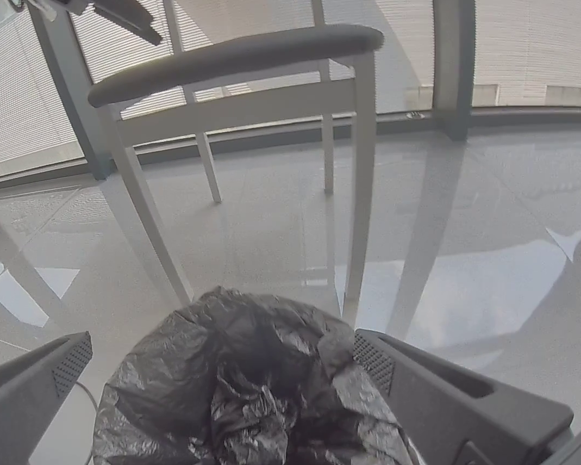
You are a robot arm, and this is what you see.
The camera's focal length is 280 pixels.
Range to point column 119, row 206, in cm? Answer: 87.6 cm
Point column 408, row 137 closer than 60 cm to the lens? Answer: no
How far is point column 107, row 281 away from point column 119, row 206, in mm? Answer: 374 mm
